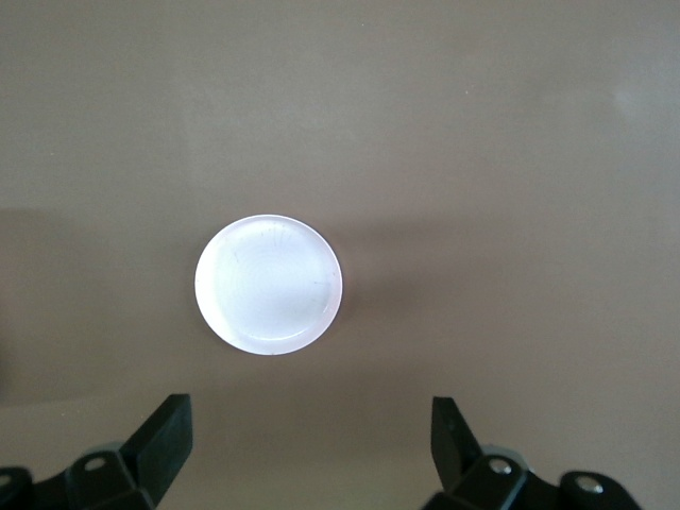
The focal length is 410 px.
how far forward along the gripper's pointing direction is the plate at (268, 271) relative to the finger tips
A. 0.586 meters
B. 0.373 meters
B. 0.373 meters
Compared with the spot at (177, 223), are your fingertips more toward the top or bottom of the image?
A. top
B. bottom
B. bottom
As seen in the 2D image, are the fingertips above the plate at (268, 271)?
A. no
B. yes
A. no
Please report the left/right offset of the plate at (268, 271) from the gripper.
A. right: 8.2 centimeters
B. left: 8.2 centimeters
B. left: 8.2 centimeters
